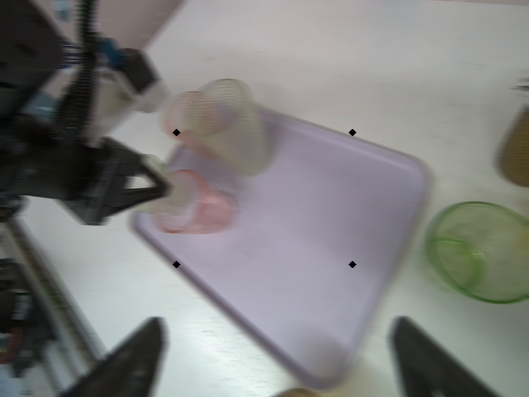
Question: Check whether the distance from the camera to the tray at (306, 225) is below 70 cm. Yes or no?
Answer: Yes

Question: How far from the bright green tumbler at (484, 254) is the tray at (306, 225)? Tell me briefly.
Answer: Around 18.6 cm, point to point.

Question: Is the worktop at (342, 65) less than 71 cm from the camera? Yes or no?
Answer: Yes

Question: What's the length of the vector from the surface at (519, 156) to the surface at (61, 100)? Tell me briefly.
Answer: Best guess: 40.5 cm.

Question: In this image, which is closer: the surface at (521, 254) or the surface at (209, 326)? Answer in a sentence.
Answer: The closer one is the surface at (521, 254).

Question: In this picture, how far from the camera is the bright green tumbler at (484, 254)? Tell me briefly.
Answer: Maybe 21.9 cm.

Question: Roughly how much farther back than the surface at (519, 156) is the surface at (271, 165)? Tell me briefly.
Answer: 14.4 cm.

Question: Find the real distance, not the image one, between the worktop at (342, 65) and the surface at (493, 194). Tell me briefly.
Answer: Roughly 27.7 cm.

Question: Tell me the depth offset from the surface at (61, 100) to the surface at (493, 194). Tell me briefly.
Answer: Roughly 5.4 cm.

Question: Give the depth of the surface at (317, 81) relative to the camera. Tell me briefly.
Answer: Close to 38.5 cm.

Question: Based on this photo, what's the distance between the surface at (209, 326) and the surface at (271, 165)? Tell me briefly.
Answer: ~22.0 cm

